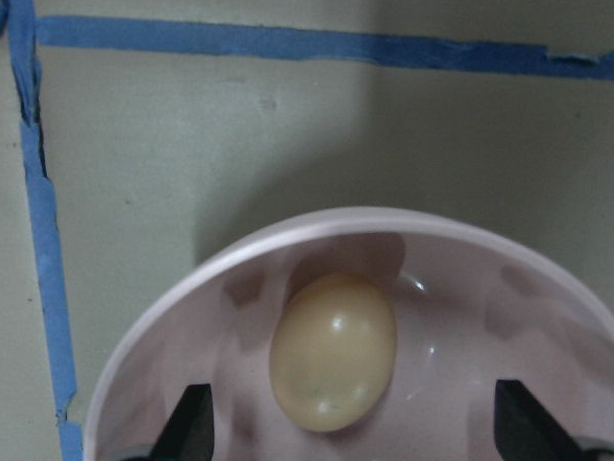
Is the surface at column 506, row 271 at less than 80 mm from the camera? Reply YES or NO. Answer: NO
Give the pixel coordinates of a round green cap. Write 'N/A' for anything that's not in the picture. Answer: N/A
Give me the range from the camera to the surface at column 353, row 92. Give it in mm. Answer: About 160 mm
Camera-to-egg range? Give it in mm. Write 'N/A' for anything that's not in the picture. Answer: About 158 mm
